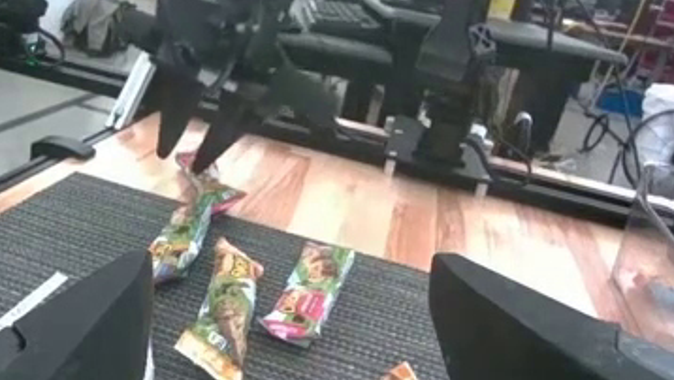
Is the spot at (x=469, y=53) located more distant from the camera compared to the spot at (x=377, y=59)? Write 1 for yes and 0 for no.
0
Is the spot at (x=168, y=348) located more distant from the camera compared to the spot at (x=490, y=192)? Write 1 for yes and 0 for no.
0
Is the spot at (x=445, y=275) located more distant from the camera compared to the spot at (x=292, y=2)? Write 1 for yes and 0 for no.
0
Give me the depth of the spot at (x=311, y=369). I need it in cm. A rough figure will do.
I'd say 38 centimeters.
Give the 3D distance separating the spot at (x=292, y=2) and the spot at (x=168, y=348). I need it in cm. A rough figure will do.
I'd say 28 centimeters.
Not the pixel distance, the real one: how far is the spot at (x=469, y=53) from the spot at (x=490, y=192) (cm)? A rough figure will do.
It's about 18 centimeters.
